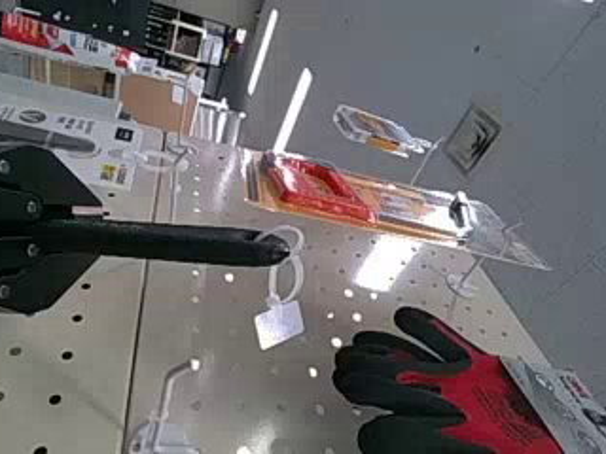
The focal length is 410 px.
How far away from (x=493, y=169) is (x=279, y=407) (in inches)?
63.40

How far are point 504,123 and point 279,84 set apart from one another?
9.015ft

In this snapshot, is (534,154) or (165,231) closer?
(165,231)

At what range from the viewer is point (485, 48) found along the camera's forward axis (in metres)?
1.75

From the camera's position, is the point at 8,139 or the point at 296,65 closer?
the point at 8,139

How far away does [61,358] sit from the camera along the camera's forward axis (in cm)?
23.9

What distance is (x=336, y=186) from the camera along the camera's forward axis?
359 millimetres

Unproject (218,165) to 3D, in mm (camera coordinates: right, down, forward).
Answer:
(-101, -73, 480)

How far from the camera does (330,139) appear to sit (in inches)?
114.54

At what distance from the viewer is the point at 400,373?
0.22 metres

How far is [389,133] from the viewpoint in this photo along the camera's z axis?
0.51 meters

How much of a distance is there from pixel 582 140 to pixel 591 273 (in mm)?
417

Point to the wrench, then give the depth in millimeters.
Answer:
[178,243], 125 millimeters

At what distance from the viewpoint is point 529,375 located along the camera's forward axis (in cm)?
29.0

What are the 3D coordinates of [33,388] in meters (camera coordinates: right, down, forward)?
(-0.154, 0.093, 0.219)

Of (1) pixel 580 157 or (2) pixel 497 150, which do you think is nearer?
(1) pixel 580 157

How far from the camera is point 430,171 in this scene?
197.0 centimetres

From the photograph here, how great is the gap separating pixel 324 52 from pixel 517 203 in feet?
7.15
